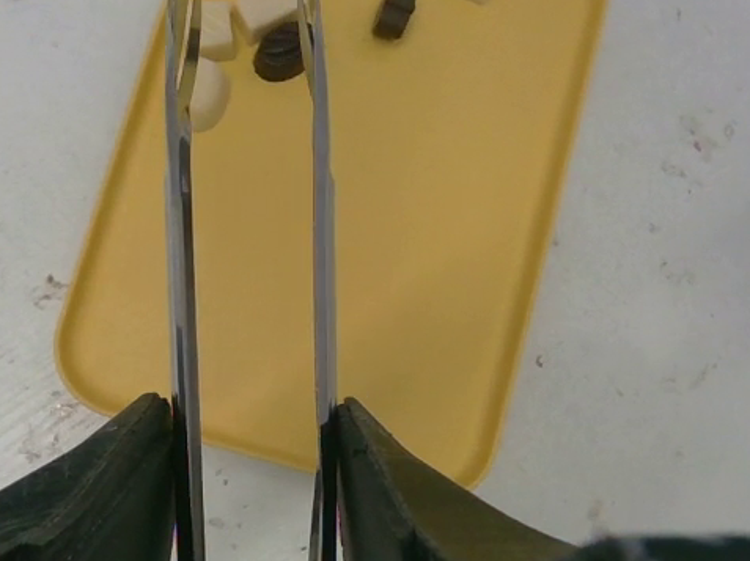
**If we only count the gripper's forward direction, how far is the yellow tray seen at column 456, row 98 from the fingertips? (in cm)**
23.9 cm

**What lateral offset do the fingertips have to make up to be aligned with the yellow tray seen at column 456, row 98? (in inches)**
3.8 in to the right

